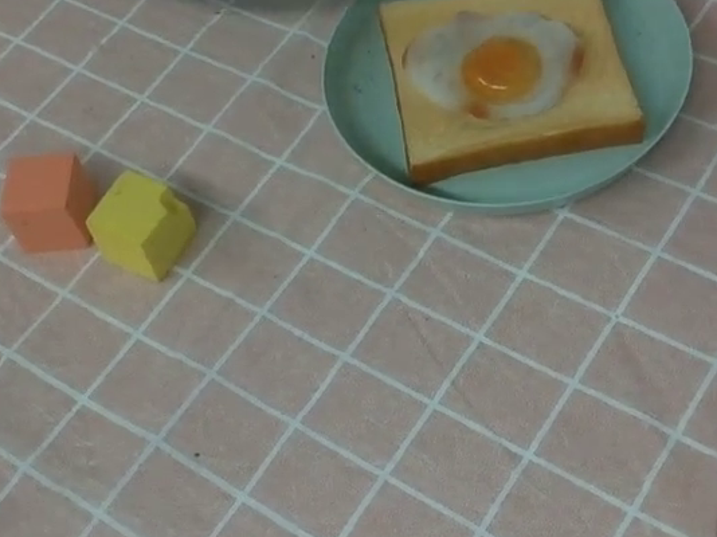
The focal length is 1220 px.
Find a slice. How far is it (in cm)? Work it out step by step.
Pixel: (459, 142)
Opposite edges: (397, 94), (617, 54)
Span in the image = √((617 - 397)² + (94 - 54)²) = 224 px
True span ≈ 11.1 cm
Depth = focal length · true span / span in the image = 1220 · 11.1 / 224 = 60.5 cm
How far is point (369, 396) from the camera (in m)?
0.551
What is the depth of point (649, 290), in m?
0.559
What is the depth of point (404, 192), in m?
0.610
